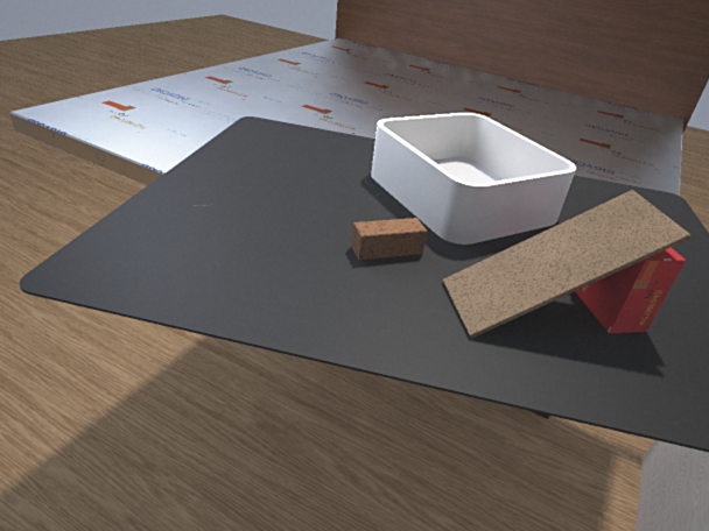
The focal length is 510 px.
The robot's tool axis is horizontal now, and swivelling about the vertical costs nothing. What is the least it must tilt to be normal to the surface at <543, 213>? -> 0 degrees
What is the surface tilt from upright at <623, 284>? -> 0 degrees
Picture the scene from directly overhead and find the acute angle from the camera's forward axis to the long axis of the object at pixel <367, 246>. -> 69 degrees
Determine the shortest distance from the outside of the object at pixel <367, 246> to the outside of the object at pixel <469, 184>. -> 3.0 centimeters
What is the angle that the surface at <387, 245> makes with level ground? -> 90 degrees
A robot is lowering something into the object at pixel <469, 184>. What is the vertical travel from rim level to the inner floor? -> 5.7 centimeters
